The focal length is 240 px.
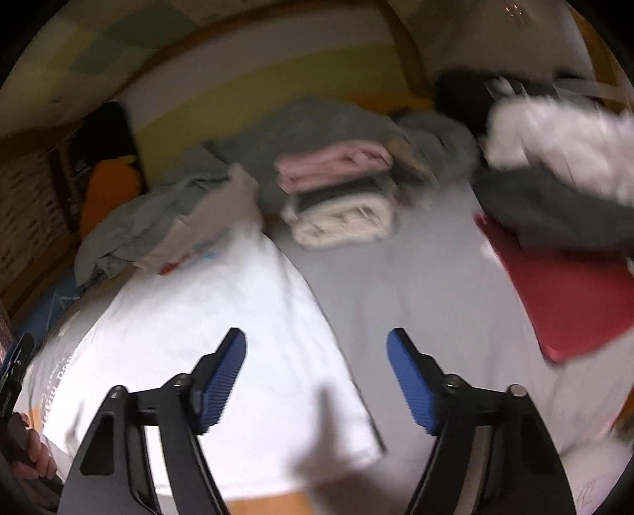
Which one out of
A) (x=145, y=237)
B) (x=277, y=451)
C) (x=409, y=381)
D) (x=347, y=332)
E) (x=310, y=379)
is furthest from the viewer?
(x=145, y=237)

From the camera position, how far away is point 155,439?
141mm

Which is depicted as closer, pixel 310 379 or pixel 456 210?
pixel 310 379

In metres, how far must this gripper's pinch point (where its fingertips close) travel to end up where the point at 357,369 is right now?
0.065

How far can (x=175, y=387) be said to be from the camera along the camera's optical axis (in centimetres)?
6.5

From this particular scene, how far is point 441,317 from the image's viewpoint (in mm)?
177

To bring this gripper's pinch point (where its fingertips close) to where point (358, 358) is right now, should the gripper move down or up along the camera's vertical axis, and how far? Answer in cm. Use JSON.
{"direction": "down", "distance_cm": 3.5}

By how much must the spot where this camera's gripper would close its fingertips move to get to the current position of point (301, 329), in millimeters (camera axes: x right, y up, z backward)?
(-14, -18, -78)

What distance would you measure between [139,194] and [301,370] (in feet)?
4.078

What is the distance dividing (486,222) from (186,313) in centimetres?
41.8

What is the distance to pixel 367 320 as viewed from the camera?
0.677 ft

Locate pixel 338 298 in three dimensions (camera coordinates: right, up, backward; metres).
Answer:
(0.022, -0.032, -0.244)

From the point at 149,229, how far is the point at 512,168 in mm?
949

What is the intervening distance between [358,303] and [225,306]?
160 mm

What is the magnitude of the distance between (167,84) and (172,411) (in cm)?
134.7

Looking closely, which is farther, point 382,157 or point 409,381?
point 382,157

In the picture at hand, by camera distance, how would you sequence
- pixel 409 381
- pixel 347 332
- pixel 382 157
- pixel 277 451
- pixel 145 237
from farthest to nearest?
pixel 145 237
pixel 382 157
pixel 347 332
pixel 277 451
pixel 409 381

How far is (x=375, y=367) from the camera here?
0.547ft

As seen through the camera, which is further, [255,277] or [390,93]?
[390,93]

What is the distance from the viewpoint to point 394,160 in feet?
1.488

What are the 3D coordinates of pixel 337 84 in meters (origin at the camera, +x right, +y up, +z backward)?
(0.095, 0.843, -0.890)

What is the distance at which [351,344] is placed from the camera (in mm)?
191

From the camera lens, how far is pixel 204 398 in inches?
2.56

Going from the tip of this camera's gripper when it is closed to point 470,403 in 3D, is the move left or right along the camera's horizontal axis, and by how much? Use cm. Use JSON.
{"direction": "right", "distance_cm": 4.7}

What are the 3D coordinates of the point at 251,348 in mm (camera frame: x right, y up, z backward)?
(-59, -75, -208)

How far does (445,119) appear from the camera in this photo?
460mm

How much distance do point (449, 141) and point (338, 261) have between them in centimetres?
40.3
